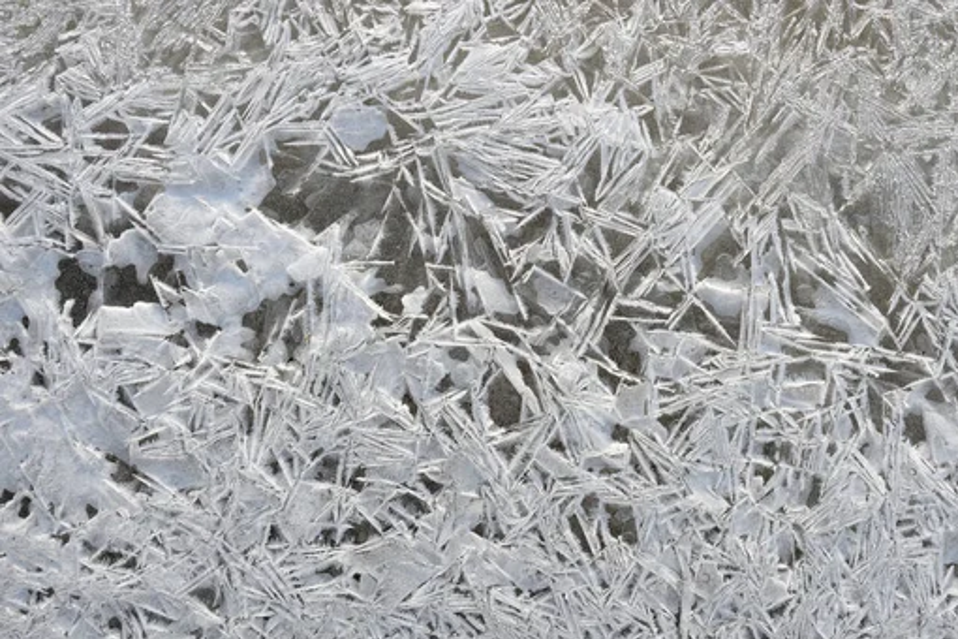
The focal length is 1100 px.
* **estimated width of the broken ice piece @ (x=134, y=322):** 2 cm.
* **sensor-to-broken ice piece @ (x=134, y=322) distance:** 75 cm.
* **longest extent of the broken ice piece @ (x=134, y=322):** 5 cm.
